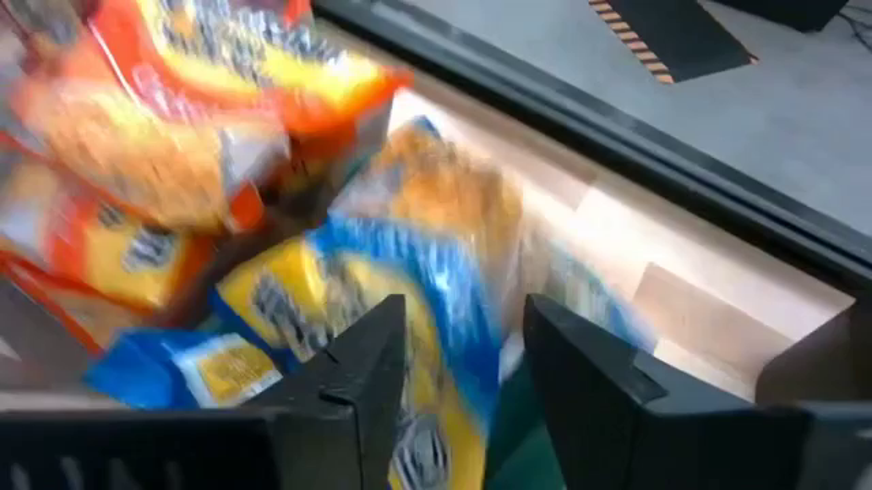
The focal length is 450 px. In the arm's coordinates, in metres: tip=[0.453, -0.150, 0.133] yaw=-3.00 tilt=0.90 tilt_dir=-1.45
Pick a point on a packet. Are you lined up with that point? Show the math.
Packet: pixel (128, 260)
Spot straight below the gripper: (470, 350)
Offset right in the picture ~ -0.127 m
Offset up in the picture ~ 0.042 m
Picture right, in the arm's axes = (cos(yaw), sin(yaw)) = (cos(-3.00), sin(-3.00)) = (-0.990, -0.141)
Picture up, in the arm's axes = (-sin(yaw), cos(yaw)) = (0.141, -0.990)
Move = offset right * picture right + offset up * picture up = -0.127 * (-0.990, -0.141) + 0.042 * (0.141, -0.990) = (0.132, -0.024) m
Target = tip + move = (0.453, -0.150) + (0.132, -0.024) = (0.585, -0.174) m
Distance to move = sqrt(0.132**2 + (-0.024)**2) = 0.134 m
Lined up (within 0.02 m)? 0.134 >= 0.02, so no
